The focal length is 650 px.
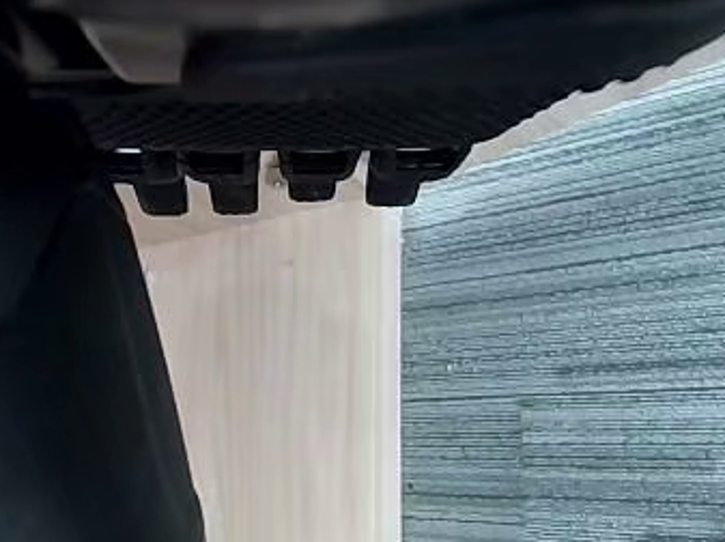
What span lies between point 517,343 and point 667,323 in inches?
5.00

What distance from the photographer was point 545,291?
0.652 m

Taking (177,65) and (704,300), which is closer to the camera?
(177,65)

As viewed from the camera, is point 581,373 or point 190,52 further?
point 581,373

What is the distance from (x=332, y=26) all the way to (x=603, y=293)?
61.5cm

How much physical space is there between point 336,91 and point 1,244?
0.035 metres

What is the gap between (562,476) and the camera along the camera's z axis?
0.600m

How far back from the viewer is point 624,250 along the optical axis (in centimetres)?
63.0

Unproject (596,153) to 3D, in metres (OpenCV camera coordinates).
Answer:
(0.218, -0.109, 0.666)

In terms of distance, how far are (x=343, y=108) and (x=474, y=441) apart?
609 mm

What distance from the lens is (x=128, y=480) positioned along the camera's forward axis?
0.058 m

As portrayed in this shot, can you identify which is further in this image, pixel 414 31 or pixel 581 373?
pixel 581 373

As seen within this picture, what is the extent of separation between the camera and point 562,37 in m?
0.061

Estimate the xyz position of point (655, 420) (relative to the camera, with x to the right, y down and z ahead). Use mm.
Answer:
(249, 130, 581)

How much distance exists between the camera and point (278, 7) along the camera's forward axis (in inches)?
2.04

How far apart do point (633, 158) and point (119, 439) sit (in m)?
0.661

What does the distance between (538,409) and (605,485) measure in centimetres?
8.5

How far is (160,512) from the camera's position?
0.209ft

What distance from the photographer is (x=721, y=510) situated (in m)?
0.544

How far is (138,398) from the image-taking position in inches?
2.38

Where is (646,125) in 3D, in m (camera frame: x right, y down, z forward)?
(0.257, -0.130, 0.653)
